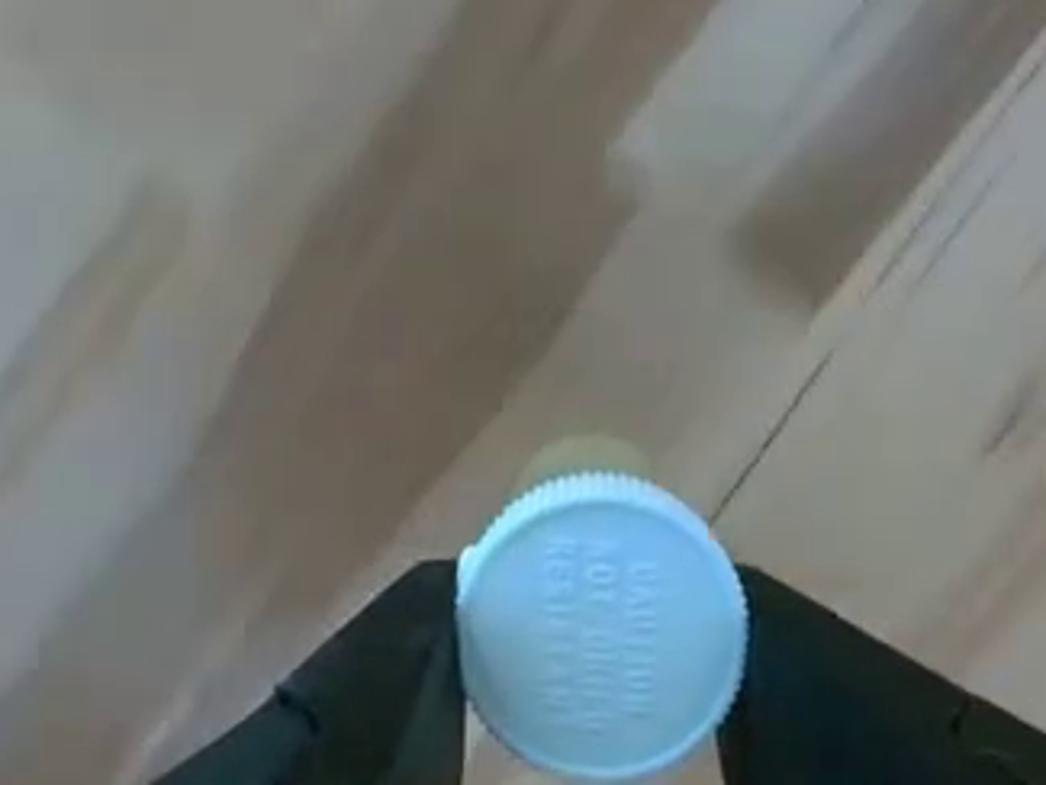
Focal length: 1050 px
1. Set the gripper width for the white cap at (x=600, y=628): how wide is it in cm?
2.7 centimetres
2. Could you estimate how far the white cap at (x=600, y=628) is from the camera in cm?
9.2 centimetres
